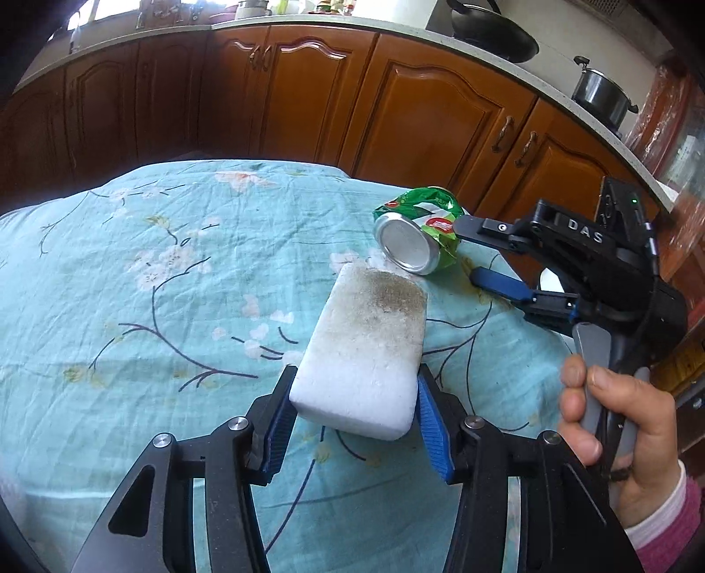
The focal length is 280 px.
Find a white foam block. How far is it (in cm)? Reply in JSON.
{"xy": [356, 378], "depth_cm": 10.2}
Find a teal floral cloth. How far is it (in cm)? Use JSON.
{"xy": [160, 299], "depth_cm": 12.5}
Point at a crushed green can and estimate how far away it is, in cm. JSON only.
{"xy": [414, 233], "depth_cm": 17.8}
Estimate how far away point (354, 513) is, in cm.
8.9
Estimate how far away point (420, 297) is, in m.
0.135
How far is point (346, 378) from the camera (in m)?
0.101
